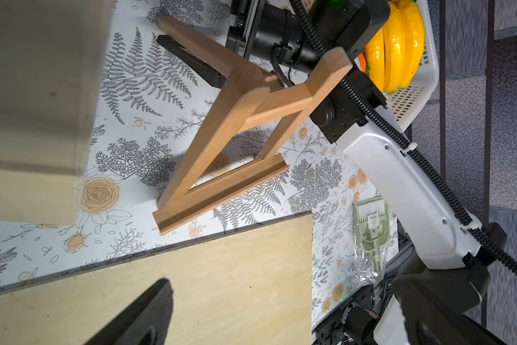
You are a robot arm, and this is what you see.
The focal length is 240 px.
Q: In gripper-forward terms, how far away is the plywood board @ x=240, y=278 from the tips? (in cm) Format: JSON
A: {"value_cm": 19.9}
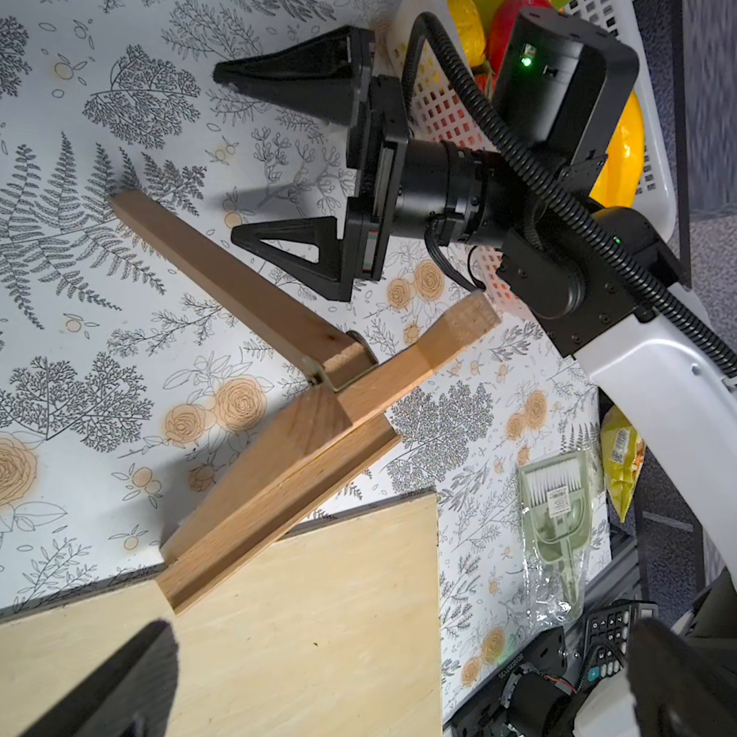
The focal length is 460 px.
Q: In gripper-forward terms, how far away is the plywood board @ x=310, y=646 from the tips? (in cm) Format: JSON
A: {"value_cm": 19.4}
